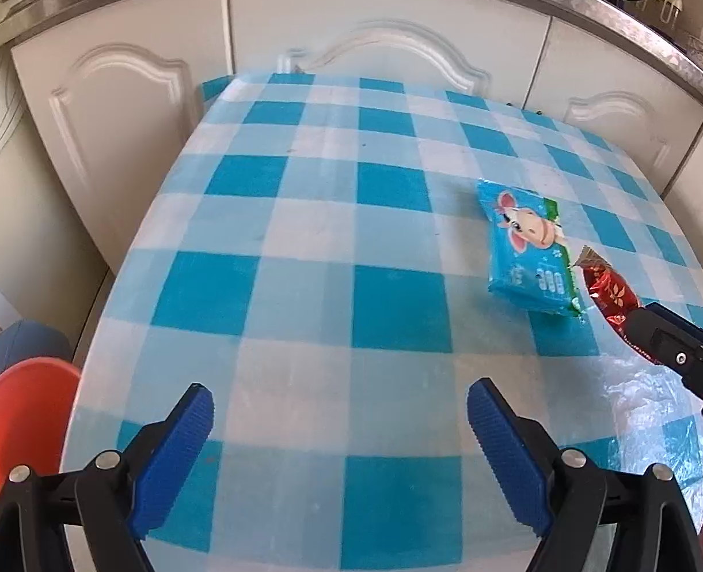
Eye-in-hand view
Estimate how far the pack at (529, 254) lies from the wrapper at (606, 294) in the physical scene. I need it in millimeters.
77 mm
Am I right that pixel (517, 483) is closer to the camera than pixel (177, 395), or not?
yes
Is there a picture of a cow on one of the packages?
Yes, one package has a cartoon cow on it.
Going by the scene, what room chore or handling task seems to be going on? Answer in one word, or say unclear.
Unclear
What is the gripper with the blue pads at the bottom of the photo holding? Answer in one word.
Nothing
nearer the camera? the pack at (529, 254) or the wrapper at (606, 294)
the wrapper
